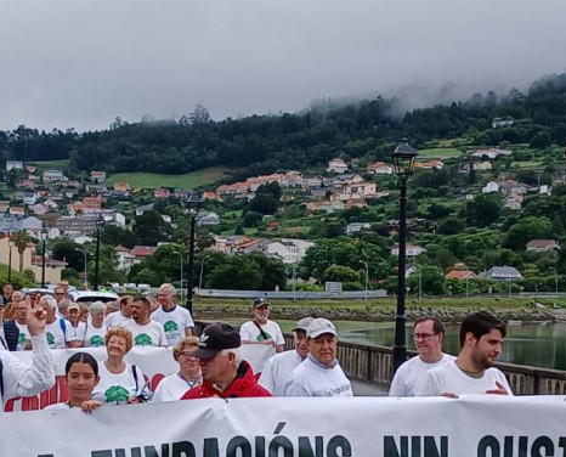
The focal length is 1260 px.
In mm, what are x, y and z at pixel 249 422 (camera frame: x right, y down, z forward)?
(-168, 977, 6324)

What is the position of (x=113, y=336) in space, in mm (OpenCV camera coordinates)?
(-1124, 714, 8301)

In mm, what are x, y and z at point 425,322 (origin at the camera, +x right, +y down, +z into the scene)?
(1018, 675, 9057)

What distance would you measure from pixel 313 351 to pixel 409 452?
1.74 meters

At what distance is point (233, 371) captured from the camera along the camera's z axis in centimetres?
641

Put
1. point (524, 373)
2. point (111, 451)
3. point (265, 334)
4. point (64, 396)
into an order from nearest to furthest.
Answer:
point (111, 451), point (64, 396), point (265, 334), point (524, 373)

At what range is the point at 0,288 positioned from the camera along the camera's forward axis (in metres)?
76.9

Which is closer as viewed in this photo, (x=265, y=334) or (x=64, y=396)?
(x=64, y=396)

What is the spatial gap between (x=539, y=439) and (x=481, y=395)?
391mm

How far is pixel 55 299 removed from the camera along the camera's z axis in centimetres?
1927

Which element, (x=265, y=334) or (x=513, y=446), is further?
(x=265, y=334)

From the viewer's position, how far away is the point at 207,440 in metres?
6.28

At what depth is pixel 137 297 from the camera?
593 inches

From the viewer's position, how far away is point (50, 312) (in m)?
16.5

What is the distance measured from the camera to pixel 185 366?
8872mm

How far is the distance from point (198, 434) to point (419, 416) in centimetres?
118

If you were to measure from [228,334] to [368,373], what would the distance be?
2211 centimetres

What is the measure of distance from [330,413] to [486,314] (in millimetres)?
1125

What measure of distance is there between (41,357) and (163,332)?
8617mm

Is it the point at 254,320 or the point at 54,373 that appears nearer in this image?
the point at 54,373

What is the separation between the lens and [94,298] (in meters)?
26.2

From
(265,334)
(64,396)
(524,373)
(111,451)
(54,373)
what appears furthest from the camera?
(524,373)

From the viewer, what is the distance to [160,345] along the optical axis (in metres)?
15.0
